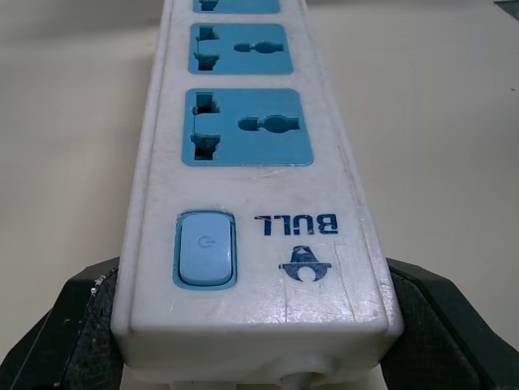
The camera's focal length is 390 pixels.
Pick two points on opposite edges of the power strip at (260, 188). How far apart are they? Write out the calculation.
Physical span ≈ 5.6 cm
Edge pixels: (125, 231), (353, 160)
Span in the image = √((353 - 125)² + (231 - 160)²) = 239 px
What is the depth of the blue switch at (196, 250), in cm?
8.2
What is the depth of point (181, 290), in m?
0.076
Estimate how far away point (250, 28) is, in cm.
13.3
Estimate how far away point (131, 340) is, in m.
0.074
